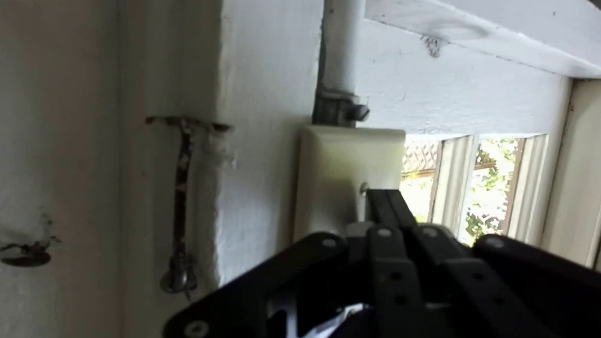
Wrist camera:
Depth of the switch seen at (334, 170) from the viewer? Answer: 15.9cm.
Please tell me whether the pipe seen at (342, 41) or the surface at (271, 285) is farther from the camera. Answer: The pipe seen at (342, 41) is deeper.
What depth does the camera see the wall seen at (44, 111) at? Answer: I'd estimate 15.1cm.
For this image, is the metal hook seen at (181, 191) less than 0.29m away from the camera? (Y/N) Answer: Y.
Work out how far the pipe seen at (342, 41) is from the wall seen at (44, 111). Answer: Best guess: 12.1cm.
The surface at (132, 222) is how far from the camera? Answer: Somewhere near 16.7cm.
